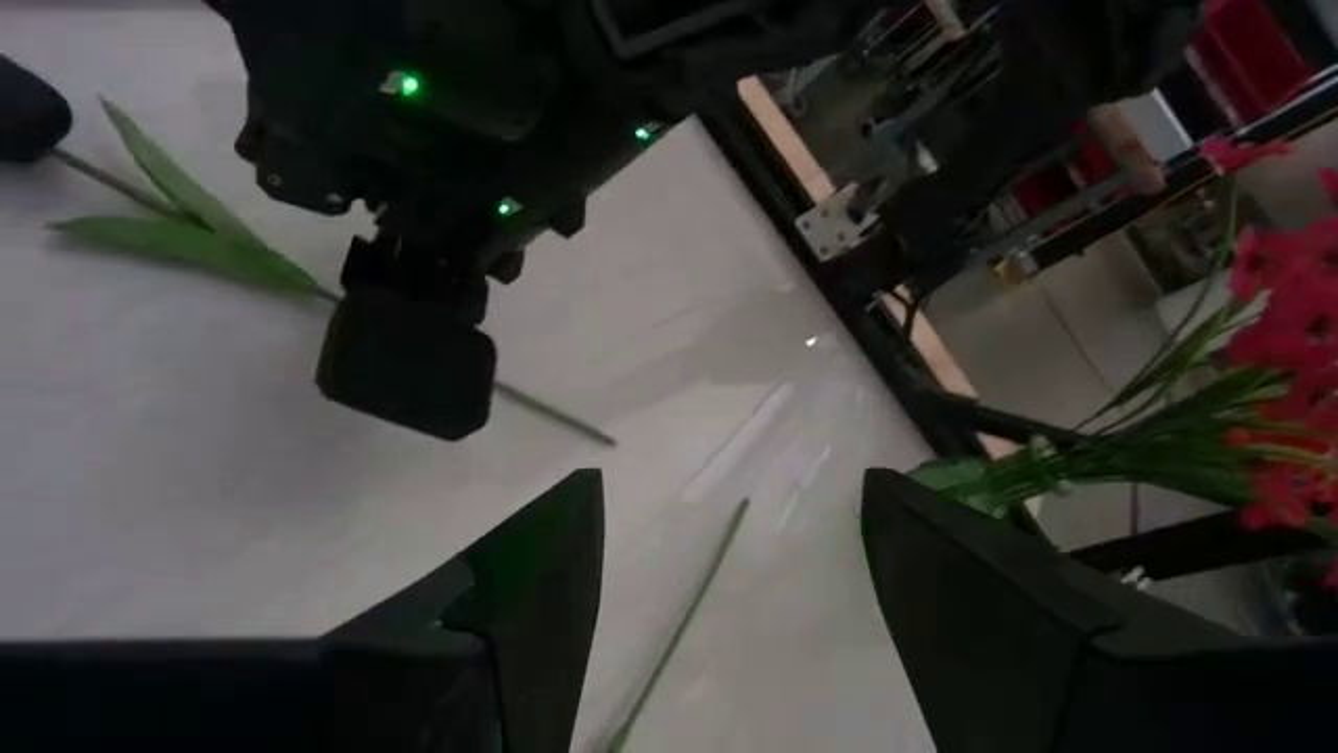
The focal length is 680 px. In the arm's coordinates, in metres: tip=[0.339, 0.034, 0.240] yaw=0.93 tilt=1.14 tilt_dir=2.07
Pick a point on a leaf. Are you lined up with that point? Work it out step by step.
Leaf: at (159, 239)
Going straight down, the gripper lands at: (276, 708)
Gap right in the image: about -0.106 m
Gap up in the image: about 0.173 m
Image right, in the arm's axes = (cos(yaw), sin(yaw)) = (cos(0.93), sin(0.93)) = (0.598, 0.802)
Image up, in the arm's axes = (-sin(yaw), cos(yaw)) = (-0.802, 0.598)
Move = gap right * image right + gap up * image up = -0.106 * (0.598, 0.802) + 0.173 * (-0.802, 0.598) = (-0.202, 0.018) m
Goal = tip + move = (0.339, 0.034) + (-0.202, 0.018) = (0.137, 0.052) m
Length of the move = sqrt((-0.202)^2 + 0.018^2) = 0.203 m
Lined up (within 0.02 m)? 0.203 >= 0.02, so no
